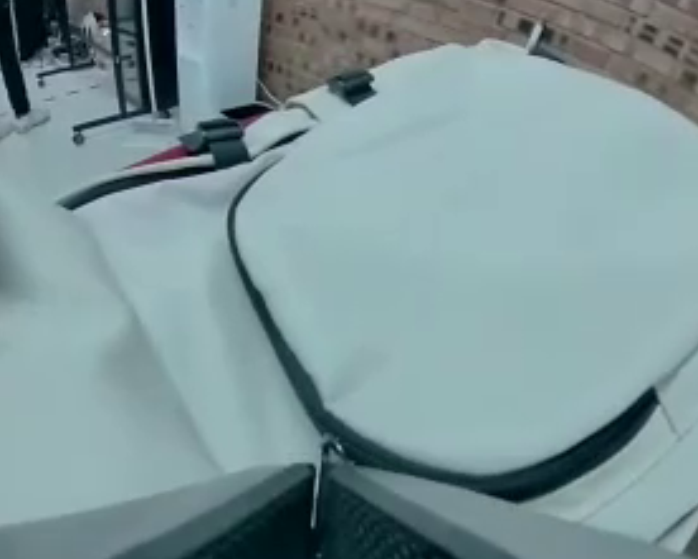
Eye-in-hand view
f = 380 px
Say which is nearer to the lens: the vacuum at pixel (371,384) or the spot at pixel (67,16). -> Not in frame
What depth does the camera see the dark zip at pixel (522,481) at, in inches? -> 4.8
